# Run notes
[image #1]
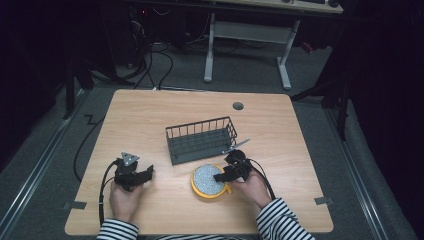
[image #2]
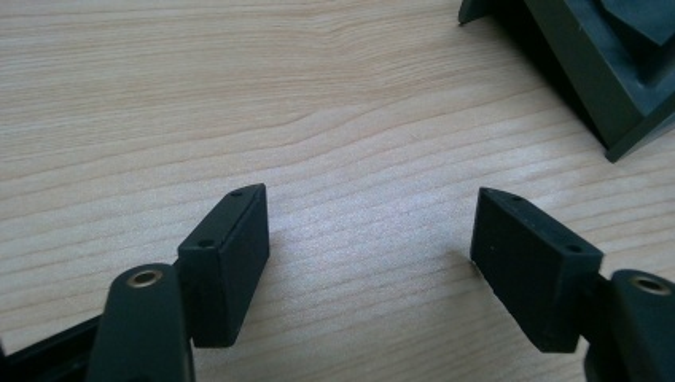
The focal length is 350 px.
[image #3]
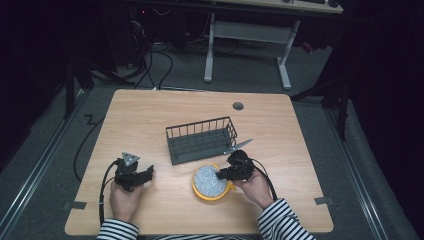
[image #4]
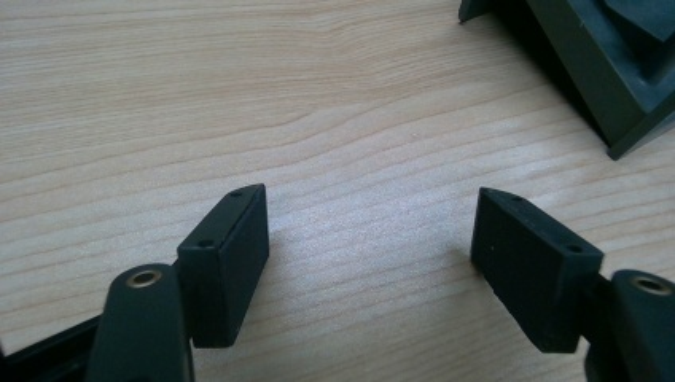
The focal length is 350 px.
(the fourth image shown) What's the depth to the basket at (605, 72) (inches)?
4.8
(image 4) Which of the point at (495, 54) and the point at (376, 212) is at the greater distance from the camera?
point at (495, 54)
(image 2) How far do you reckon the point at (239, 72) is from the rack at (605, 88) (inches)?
5.6
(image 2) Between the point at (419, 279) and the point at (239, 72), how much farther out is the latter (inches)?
1.5
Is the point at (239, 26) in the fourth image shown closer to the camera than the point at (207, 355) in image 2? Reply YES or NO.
NO.
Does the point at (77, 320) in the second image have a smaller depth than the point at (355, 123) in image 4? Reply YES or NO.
YES.
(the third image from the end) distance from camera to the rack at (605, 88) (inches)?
4.9
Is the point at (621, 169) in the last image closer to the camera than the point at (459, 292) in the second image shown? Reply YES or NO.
NO.
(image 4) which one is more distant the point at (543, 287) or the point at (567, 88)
point at (567, 88)
